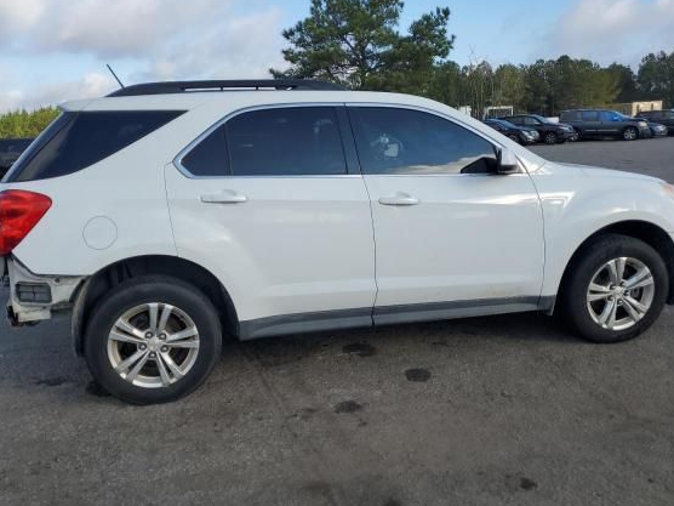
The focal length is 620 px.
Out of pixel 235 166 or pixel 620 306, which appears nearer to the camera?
pixel 235 166

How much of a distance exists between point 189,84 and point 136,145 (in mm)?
638

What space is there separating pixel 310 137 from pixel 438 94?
53038mm

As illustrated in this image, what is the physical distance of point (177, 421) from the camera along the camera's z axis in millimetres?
3477

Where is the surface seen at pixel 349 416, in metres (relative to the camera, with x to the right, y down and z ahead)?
(0.07, 0.92, 3.47)

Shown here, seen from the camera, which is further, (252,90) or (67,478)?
(252,90)

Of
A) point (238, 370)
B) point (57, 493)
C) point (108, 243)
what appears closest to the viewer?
point (57, 493)

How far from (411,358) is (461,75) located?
63.4 meters

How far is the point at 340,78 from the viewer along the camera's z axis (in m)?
40.5

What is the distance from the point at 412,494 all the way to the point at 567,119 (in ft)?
113

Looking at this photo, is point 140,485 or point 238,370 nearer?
point 140,485

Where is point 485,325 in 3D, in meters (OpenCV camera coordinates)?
(1.16, 0.57, 4.86)

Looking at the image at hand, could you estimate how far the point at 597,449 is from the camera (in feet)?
10.0

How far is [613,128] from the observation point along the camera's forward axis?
32597 mm

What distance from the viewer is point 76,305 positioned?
11.5ft

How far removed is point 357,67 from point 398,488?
40.5 metres

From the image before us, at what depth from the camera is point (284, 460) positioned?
306 centimetres

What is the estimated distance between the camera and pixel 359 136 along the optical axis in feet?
12.9

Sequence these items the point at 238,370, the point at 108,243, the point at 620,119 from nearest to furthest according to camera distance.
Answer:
1. the point at 108,243
2. the point at 238,370
3. the point at 620,119

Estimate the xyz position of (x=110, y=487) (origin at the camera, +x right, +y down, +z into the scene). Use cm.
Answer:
(-105, 109, 287)

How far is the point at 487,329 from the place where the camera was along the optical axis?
4.77 meters

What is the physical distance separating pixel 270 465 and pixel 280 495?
0.26 meters

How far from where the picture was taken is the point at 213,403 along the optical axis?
12.1ft
